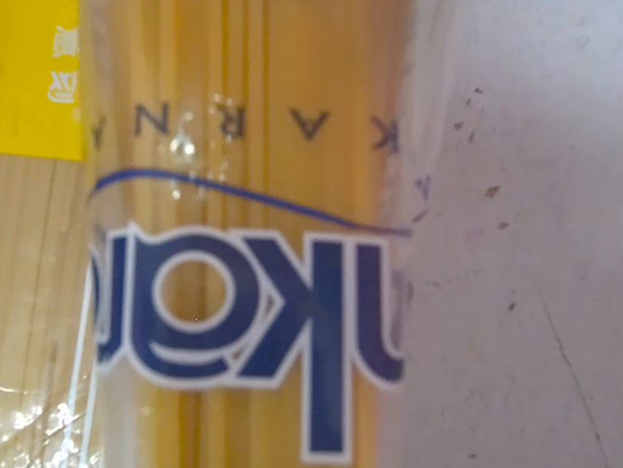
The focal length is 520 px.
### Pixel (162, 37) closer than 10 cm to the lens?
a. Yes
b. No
a

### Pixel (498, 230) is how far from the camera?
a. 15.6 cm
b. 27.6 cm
a

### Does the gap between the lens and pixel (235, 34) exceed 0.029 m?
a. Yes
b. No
a

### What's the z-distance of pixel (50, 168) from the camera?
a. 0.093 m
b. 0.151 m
b

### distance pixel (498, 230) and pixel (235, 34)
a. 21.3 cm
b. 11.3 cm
b

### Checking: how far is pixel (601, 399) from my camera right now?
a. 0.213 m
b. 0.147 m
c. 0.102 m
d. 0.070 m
b

